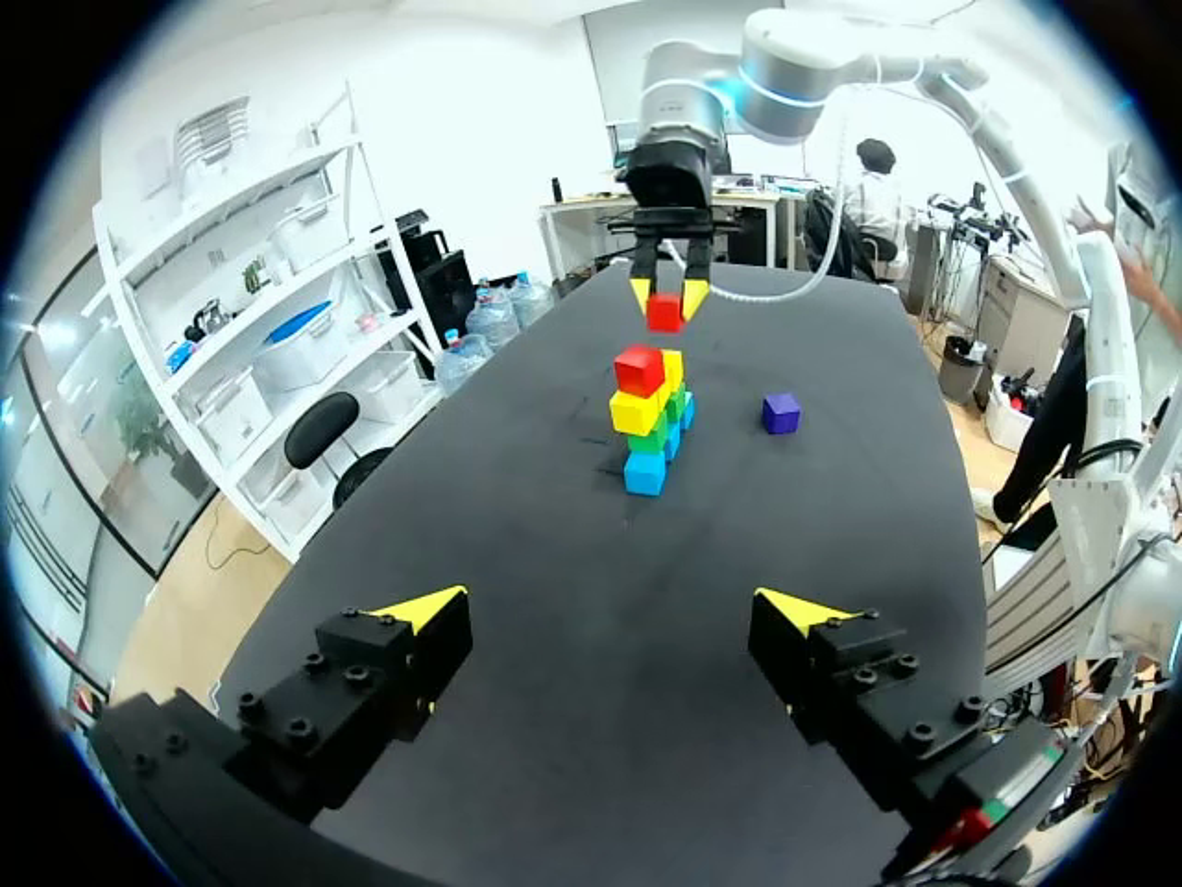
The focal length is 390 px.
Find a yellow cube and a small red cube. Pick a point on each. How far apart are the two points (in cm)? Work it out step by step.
Yellow cube: pixel (634, 414), depth ≈ 31.4 cm
Small red cube: pixel (662, 303), depth ≈ 33.2 cm
Gap across the image ≈ 10.7 cm
Depth gap = 33.2 - 31.4 = 1.8 cm
Distance = √(gap across the image² + depth gap²) = √(10.7² + 1.8²) = 10.9 cm
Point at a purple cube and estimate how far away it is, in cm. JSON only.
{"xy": [782, 411], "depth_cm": 36.8}
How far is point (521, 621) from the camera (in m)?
0.28
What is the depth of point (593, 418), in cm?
45.5
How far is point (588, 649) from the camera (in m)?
0.26
